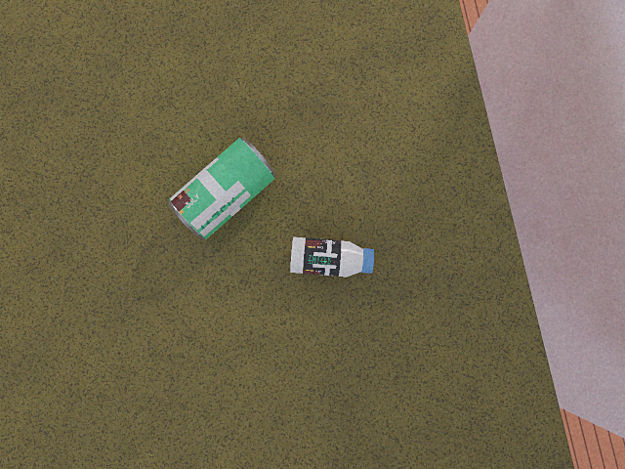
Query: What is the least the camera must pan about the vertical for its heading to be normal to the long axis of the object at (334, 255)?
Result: Around 5 deg.
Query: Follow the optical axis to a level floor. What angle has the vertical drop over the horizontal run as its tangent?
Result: Around 84 deg.
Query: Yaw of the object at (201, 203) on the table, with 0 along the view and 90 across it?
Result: Around 49 deg.
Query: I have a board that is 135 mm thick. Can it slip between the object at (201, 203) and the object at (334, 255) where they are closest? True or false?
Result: False.
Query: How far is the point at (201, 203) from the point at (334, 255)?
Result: Around 168 mm.
